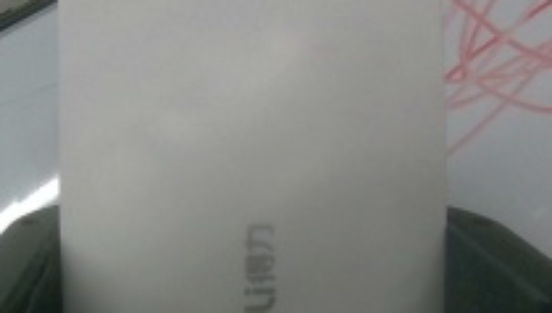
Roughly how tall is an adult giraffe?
About 4.5 to 5.5 metres
depth check: the spot at 195,222 beyond the spot at 51,11?
nope
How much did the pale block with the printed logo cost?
The photo can't tell me what it cost.
How much distance separates the camera from the spot at 308,238? Round it. Answer in a sentence.
From the viewpoint of this photo, the spot at 308,238 is 9 cm away.
Distance from camera to the white eraser at 248,209: does it exceed 5 cm?
yep
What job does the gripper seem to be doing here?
It seems to be wiping marker scribbles off a whiteboard.
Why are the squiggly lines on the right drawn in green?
They're red, not green.
Estimate the distance between the camera and the spot at 545,38. Round it. Answer in a sentence.
The spot at 545,38 sits 16 cm from the camera.
